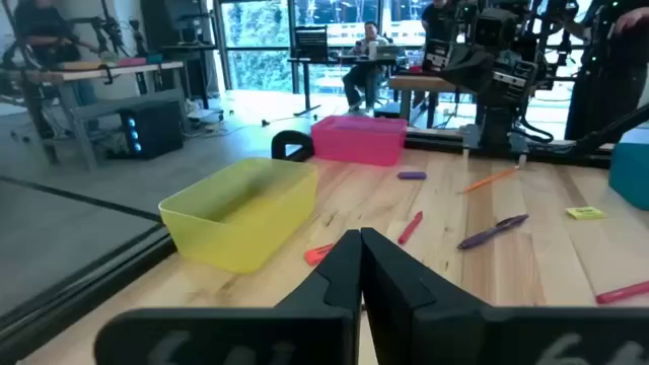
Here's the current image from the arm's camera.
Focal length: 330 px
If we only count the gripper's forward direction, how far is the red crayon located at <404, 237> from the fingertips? 27.2 cm or so.
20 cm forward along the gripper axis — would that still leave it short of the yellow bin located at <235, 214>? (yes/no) yes
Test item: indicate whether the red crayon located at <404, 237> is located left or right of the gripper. Confirmed: right.
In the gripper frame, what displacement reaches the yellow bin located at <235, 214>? Shift 14.5 cm left, 14.6 cm down and 33.5 cm forward.
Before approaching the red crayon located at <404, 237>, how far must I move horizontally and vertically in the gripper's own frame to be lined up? The in-plane displacement from the gripper axis to the red crayon located at <404, 237> amounts to 8.5 cm right and 14.8 cm down.
